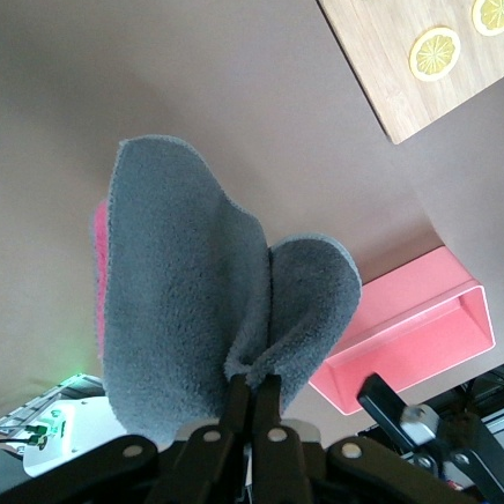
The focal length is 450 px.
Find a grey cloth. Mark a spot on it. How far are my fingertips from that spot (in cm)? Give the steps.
Where the fingertips would meet: pixel (255, 401), depth ≈ 16.4 cm
Grey cloth: pixel (208, 306), depth ≈ 17.7 cm
Forward = object depth - fingertip depth = 17.7 - 16.4 = 1.3 cm
Right of the fingertips ≈ -1.9 cm
Down from the fingertips ≈ -3.2 cm
Total distance = √(forward² + right² + down²) = √(1.3² + (-1.9)² + (-3.2)²) = 3.9 cm
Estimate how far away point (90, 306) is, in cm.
65.3
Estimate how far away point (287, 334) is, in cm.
17.3
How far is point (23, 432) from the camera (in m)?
0.762
